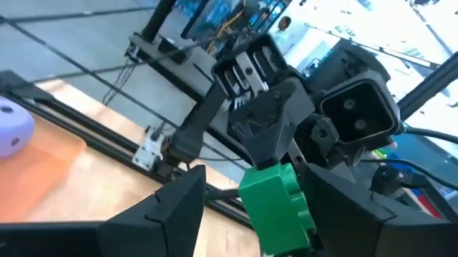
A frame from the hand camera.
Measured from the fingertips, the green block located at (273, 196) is 0.017 m away.
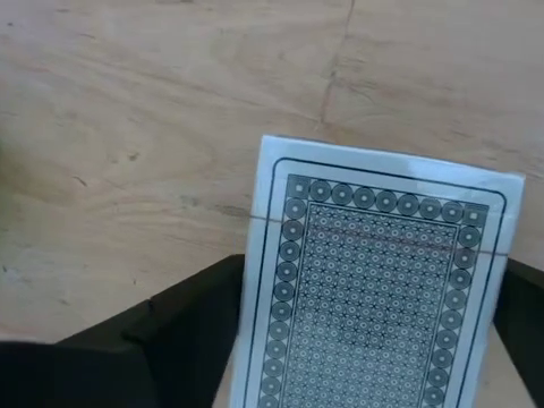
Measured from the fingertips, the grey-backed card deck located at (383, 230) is 0.020 m away.
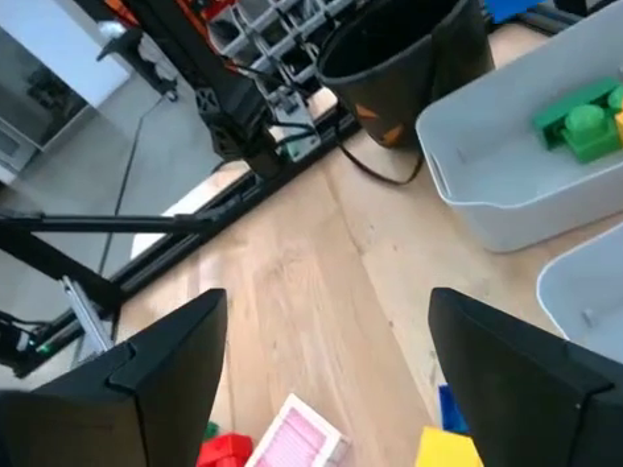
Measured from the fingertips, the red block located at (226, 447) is 0.329 m away.
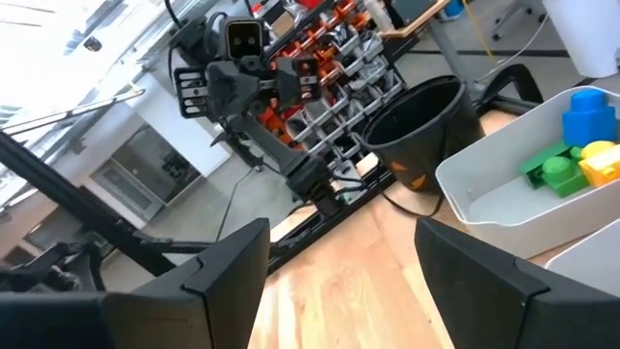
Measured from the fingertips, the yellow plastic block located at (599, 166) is 0.318 m away.
